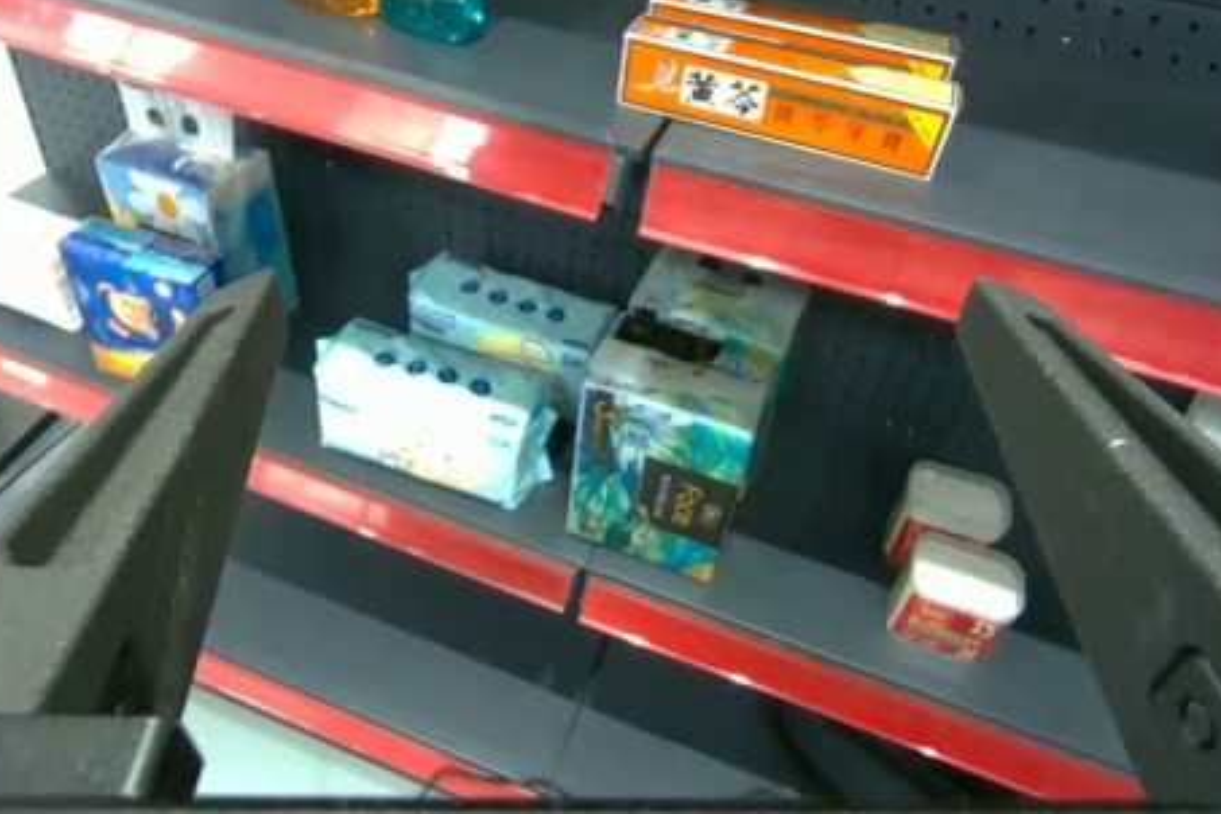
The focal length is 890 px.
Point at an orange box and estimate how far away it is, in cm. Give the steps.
Pixel: (758, 87)
Opposite edges: (624, 55), (946, 132)
Apparent span = √((946 − 624)² + (132 − 55)²) = 331 px
Actual span ≈ 18.3 cm
Distance = focal length × actual span / apparent span = 890 × 18.3 / 331 = 49.2 cm
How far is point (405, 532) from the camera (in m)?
0.77
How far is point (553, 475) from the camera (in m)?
0.80
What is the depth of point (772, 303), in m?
0.74
